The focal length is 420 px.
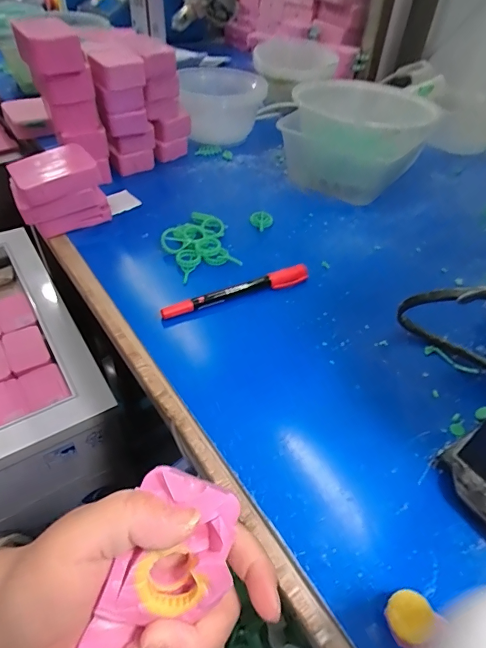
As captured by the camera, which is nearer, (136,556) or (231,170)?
(136,556)

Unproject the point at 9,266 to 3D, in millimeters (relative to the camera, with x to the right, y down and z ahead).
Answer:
(-368, -90, 659)

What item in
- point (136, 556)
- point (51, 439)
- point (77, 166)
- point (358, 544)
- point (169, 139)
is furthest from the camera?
point (169, 139)

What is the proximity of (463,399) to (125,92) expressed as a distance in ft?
1.446

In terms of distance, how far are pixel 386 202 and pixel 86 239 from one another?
0.351 meters

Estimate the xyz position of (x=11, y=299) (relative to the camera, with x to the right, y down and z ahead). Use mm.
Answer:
(-322, -33, 582)

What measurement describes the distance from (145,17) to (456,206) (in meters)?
0.727

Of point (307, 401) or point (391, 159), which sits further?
point (391, 159)

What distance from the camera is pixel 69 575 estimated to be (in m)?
0.160

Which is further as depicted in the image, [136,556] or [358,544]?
[358,544]

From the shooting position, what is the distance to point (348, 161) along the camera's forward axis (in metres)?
0.456

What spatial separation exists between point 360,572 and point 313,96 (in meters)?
0.494

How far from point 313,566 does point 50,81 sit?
44.7 cm

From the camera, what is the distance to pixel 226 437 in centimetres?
26.3

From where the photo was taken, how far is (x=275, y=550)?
0.223 meters

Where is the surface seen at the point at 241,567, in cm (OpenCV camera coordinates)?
(-0.1, 11.4, 19.2)

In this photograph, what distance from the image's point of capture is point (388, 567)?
0.216 meters

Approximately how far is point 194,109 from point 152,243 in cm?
22.6

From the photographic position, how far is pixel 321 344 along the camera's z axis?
332 mm

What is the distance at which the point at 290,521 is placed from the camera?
9.03 inches

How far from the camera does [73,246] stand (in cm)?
40.8

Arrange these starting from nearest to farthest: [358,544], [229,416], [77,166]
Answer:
1. [358,544]
2. [229,416]
3. [77,166]

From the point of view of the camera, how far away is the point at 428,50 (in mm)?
736
